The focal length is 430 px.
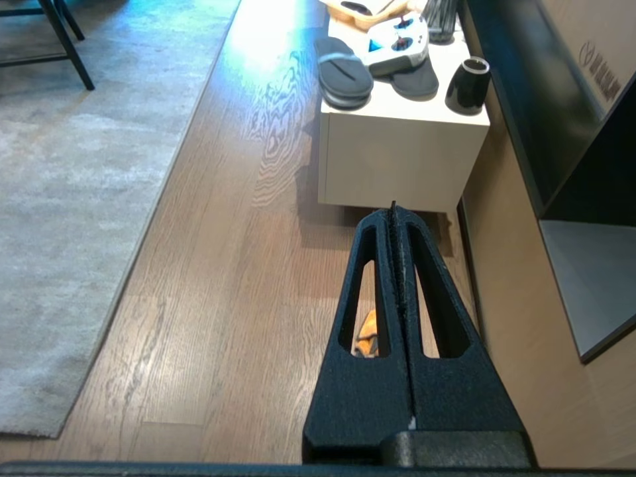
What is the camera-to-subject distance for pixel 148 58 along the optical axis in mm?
1750

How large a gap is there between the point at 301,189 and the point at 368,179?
322 mm

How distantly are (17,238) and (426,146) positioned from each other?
1.10 meters

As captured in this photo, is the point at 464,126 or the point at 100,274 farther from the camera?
the point at 100,274

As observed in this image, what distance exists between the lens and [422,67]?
3.273 feet

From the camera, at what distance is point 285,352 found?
102.5cm

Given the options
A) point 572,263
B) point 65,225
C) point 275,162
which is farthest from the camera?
point 275,162

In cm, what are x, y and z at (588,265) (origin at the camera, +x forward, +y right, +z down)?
(71.6, 48.4, 4.9)

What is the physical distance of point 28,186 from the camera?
1310mm

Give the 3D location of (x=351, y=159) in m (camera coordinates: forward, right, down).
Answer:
(1.034, 0.081, -0.195)

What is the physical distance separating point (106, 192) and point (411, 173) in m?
0.90

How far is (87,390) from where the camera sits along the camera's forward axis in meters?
0.96

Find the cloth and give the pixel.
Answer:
(368,334)

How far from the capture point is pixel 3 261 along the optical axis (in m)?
1.15

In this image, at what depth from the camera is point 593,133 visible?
0.64 metres

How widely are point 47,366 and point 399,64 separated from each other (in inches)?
41.35

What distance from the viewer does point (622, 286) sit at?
0.68 meters

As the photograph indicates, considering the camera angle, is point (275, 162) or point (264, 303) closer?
point (264, 303)
